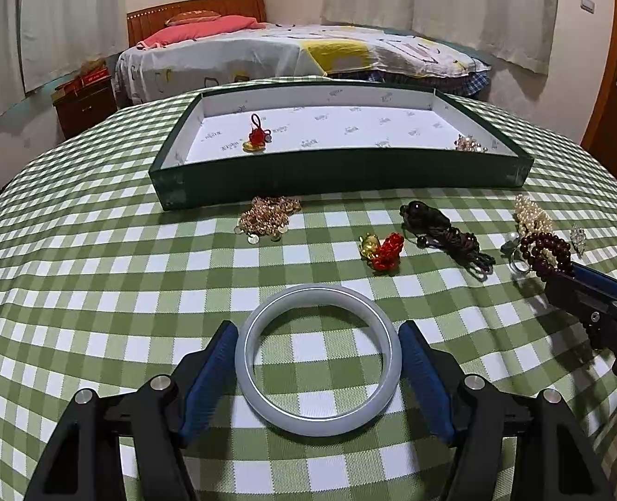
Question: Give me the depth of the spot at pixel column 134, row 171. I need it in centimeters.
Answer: 24.0 cm

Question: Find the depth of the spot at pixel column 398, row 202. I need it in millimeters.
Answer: 199 mm

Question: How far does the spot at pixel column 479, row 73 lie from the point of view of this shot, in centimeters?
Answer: 113.5 cm

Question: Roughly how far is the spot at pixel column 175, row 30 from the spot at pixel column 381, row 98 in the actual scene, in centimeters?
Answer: 204.6 cm

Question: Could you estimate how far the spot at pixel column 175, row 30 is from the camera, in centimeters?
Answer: 142.9 cm

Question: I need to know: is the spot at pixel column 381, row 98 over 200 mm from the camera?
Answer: yep

